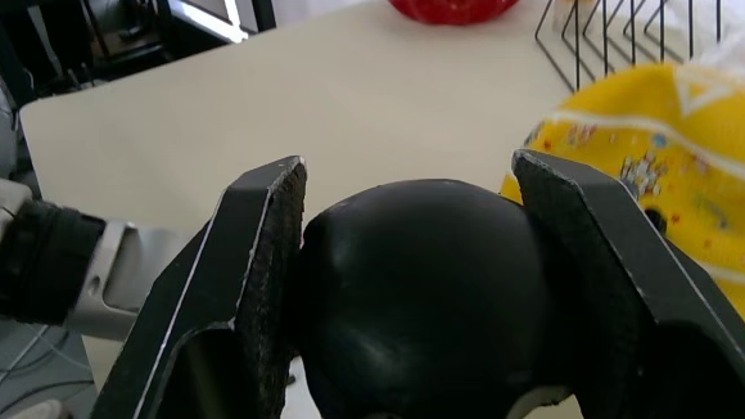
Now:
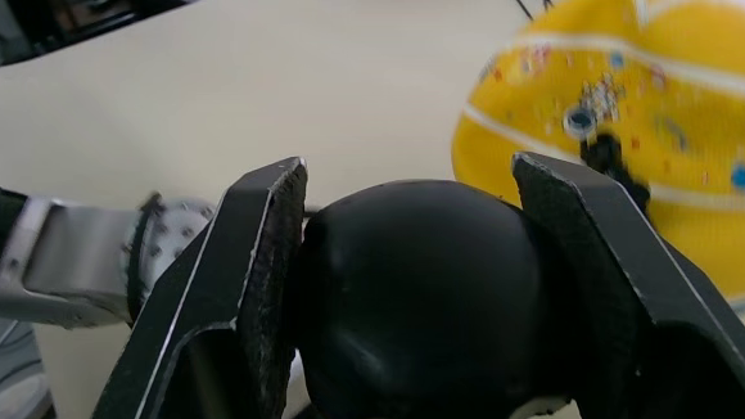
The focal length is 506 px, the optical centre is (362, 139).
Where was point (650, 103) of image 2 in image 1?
[692, 184]
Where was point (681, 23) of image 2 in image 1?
[724, 112]
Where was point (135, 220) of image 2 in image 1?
hidden
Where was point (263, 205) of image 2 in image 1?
on the gripper
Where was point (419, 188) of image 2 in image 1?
on the gripper
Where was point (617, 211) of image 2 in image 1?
on the gripper
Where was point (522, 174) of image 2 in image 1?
on the gripper
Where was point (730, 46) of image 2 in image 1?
out of view
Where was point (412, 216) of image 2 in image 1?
on the gripper
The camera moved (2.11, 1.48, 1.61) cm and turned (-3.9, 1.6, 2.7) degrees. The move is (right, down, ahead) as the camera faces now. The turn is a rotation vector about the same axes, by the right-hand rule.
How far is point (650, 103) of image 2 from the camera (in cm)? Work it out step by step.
Same point in image 1: (692, 184)
Lens distortion: small
With the camera's turn undone = (692, 184) rotated by (3.9, -1.6, -2.7) degrees = (672, 134)
Shift in y = 134 - 103 = 31 px
Pixels from centre = 134 - 139 = -5 px
Depth = (focal length × move down - pixels from centre × move ahead) / shift = (506 × 1.48 - (-5) × 1.61) / 31 = (748.88 - (-8.05)) / 31 = 756.93 / 31 = 24.4 cm
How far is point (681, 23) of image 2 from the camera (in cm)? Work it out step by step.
Same point in image 1: (724, 112)
Lens distortion: small
With the camera's turn undone = (724, 112) rotated by (3.9, -1.6, -2.7) degrees = (703, 62)
Shift in y = 62 - 23 = 39 px
Pixels from centre = 62 - 139 = -77 px
Depth = (focal length × move down - pixels from centre × move ahead) / shift = (506 × 1.48 - (-77) × 1.61) / 39 = (748.88 - (-123.97)) / 39 = 872.85 / 39 = 22.4 cm
